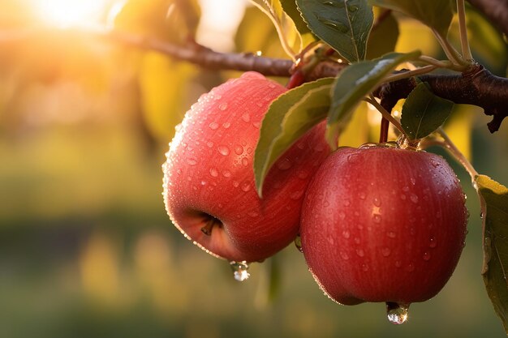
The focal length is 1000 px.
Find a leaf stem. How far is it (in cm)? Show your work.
Pixel: (411, 73)
Edges: (384, 79), (437, 66)
Span in pixels = √((437 − 384)² + (79 − 66)²) = 55 px
Real span ≈ 2.1 cm
Distance from the camera = focal length × real span / span in pixels = 1000 × 2.1 / 55 = 38.2 cm
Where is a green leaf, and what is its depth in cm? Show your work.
Pixel: (289, 123)
Edges: (254, 175), (325, 78)
Span in pixels = √((325 − 254)² + (175 − 78)²) = 120 px
Real span ≈ 4.3 cm
Distance from the camera = focal length × real span / span in pixels = 1000 × 4.3 / 120 = 35.8 cm
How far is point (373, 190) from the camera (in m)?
0.402
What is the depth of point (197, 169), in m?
0.420
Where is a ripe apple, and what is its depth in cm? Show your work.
Pixel: (230, 174)
Edges: (236, 79), (238, 260)
Span in pixels = √((238 − 236)² + (260 − 79)²) = 181 px
Real span ≈ 7.7 cm
Distance from the camera = focal length × real span / span in pixels = 1000 × 7.7 / 181 = 42.5 cm
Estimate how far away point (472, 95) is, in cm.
39.6
